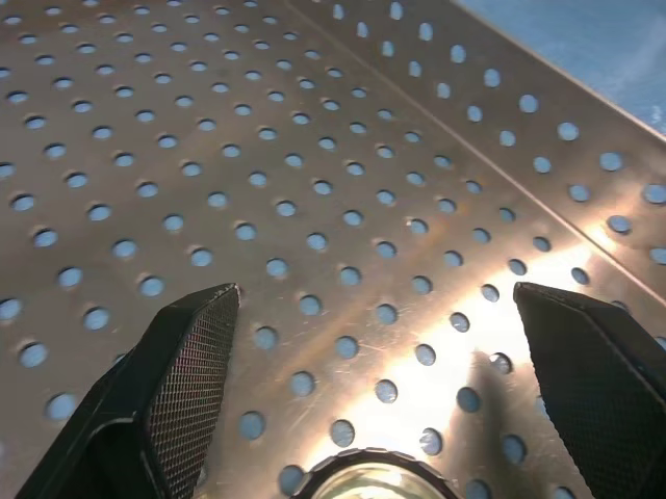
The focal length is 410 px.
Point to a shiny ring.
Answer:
[364, 477]

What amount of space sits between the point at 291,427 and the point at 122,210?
0.276 feet

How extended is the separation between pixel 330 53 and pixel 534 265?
0.407 ft

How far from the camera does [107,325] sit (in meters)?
0.109

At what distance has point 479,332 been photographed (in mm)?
119

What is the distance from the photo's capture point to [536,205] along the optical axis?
5.85 inches

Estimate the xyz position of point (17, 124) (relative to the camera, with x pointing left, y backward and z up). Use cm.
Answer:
(10.7, -14.1, 4.3)

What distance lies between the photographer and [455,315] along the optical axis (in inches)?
4.76

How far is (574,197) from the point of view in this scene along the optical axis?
0.143 metres

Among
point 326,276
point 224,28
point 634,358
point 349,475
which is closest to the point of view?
point 634,358

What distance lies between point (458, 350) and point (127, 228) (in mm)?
105

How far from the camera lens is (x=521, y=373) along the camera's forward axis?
0.112 meters

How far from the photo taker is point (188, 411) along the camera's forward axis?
0.235ft

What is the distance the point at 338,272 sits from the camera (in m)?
0.125

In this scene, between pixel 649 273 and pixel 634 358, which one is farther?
pixel 649 273

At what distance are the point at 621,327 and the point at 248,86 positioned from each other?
0.489ft

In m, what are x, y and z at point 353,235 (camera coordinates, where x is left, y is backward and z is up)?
(-0.009, -0.133, 0.004)

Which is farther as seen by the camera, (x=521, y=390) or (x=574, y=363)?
(x=521, y=390)
